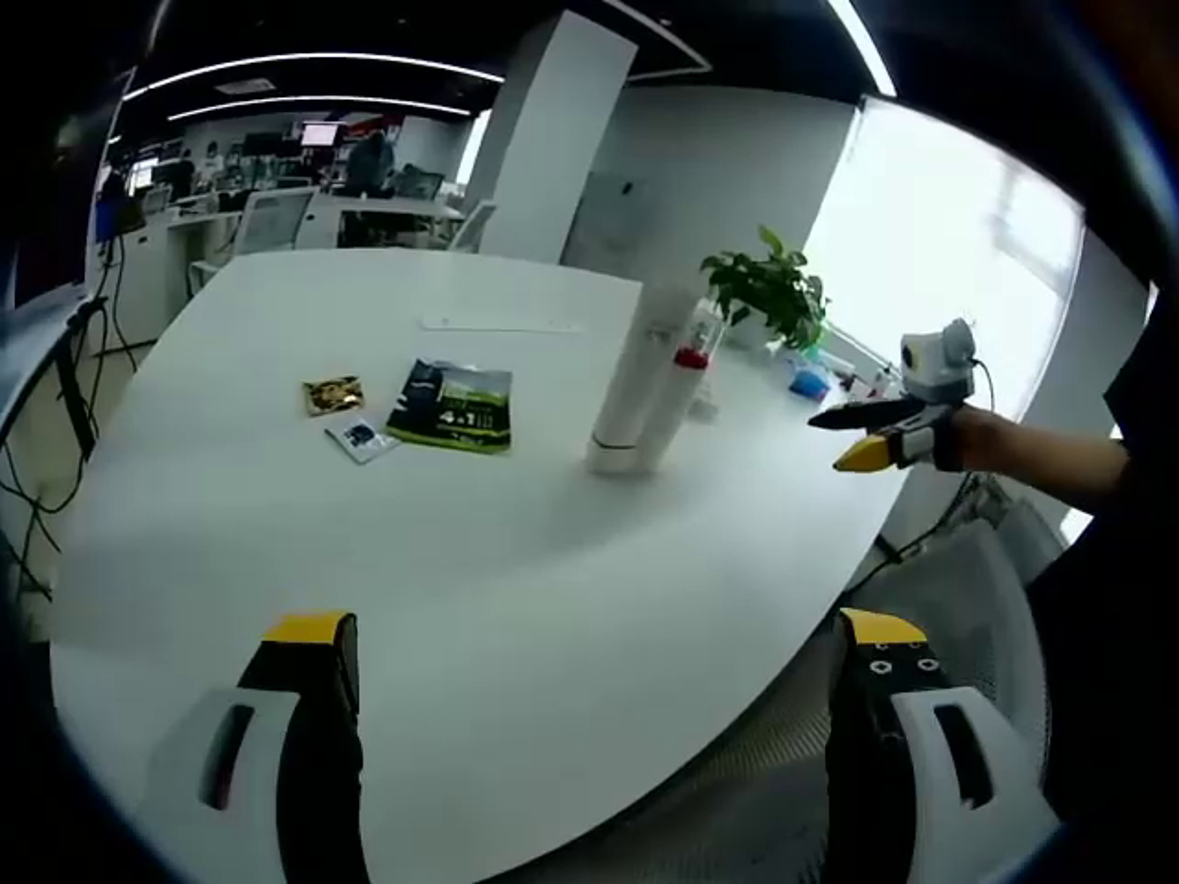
Pulled directly away from the camera, would the small gold packet at (338, 395) lead the way ahead of the potted green plant at (767, 299)?
no
Which direction, as seen by the camera, would carry the white squeeze tube at (665, 308) away from the small gold packet at (338, 395) rather than toward it: right or left?
right
With only the camera's flash as light, would the white squeeze tube at (665, 308) receive less flash light than the potted green plant at (767, 299)?
no
Moving from the potted green plant at (767, 299) to the small gold packet at (338, 395), does the horizontal pixel coordinate increase?
no
Would the NumPy slice img[:, img.shape[1] // 2:] include the potted green plant at (767, 299)?
yes
